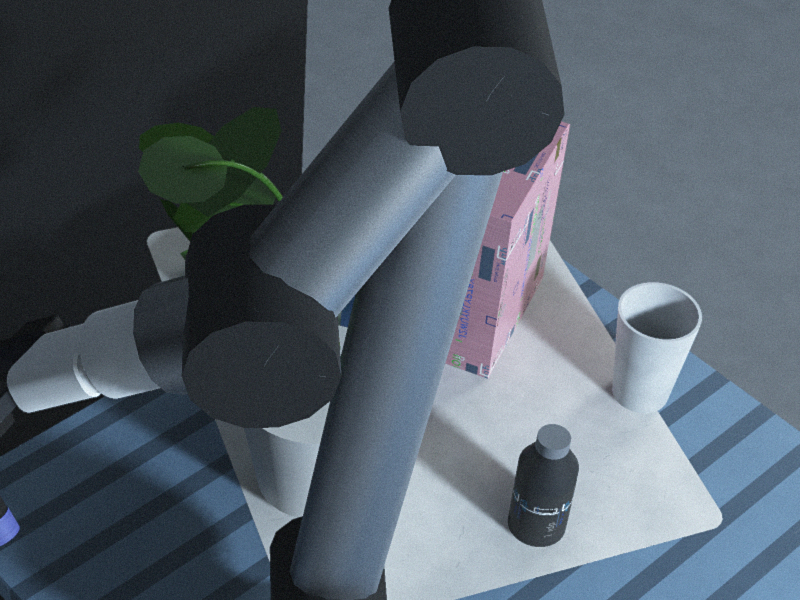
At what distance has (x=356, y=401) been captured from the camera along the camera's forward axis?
44.64 inches

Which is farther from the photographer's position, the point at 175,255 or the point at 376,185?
the point at 175,255

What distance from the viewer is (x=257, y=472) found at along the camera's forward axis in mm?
1521

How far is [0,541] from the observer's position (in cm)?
116.9

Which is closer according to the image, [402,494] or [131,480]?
[402,494]

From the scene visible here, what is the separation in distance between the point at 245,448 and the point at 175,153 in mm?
430

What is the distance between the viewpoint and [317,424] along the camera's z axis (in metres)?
1.44

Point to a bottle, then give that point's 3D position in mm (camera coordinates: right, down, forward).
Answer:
(543, 488), at (126, 166, 1468)

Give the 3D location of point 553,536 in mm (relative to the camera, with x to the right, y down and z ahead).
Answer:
(140, 216, 1520)

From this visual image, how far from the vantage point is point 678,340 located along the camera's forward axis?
156.7cm

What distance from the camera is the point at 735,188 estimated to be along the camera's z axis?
3.12 meters

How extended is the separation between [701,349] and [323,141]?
0.82 metres

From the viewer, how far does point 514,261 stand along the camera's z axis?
160.0cm

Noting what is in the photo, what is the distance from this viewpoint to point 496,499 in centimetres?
156.3

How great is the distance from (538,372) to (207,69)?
543 millimetres

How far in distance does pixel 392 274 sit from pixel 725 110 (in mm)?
2361

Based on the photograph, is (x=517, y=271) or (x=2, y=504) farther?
(x=517, y=271)

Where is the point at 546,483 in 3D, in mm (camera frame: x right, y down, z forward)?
(129, 161, 1466)
